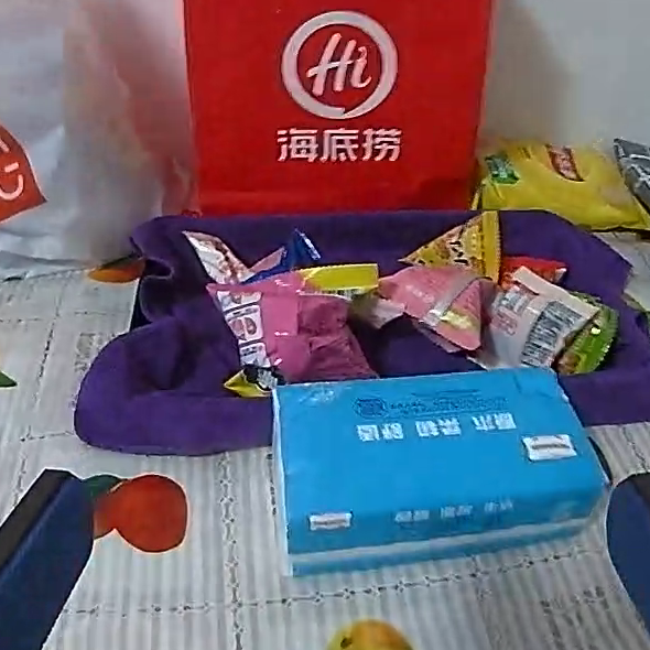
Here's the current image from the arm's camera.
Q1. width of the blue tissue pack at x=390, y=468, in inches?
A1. Around 3.6 in

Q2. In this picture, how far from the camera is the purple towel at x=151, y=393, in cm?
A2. Around 36.2 cm

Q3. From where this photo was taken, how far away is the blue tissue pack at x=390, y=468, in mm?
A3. Around 300 mm

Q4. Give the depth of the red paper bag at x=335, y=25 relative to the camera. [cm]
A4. Around 46.2 cm

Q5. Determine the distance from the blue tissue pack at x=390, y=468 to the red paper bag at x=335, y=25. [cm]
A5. Around 31.8 cm

